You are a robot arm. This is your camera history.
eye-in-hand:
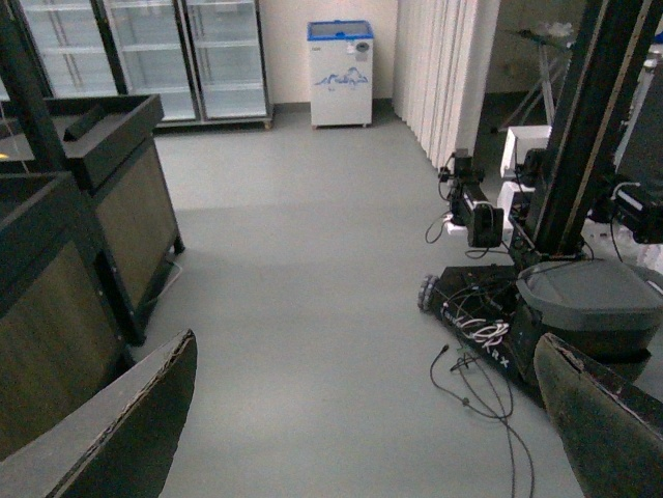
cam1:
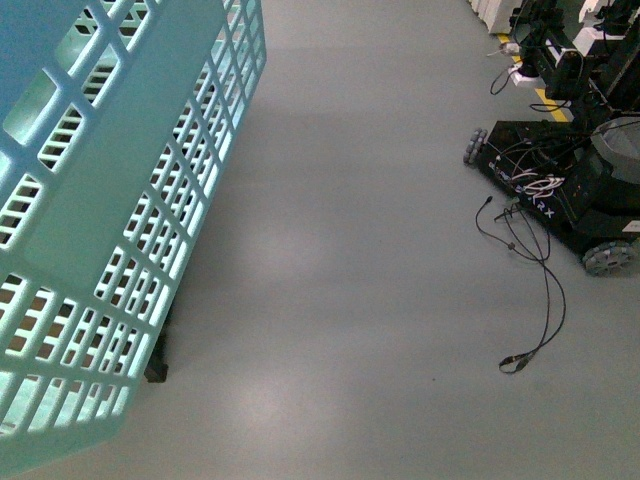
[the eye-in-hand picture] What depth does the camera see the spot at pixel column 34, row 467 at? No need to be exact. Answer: 6 cm
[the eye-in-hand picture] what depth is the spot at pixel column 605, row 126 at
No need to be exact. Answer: 97 cm
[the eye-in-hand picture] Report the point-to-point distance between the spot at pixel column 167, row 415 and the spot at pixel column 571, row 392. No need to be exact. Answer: 8 cm
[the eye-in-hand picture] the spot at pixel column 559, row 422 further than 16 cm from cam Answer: no
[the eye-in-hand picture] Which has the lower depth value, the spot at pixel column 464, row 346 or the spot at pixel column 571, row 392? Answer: the spot at pixel column 571, row 392
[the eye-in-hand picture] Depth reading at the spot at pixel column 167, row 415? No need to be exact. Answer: 8 cm
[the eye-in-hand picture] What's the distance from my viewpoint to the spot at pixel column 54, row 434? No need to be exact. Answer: 7 cm
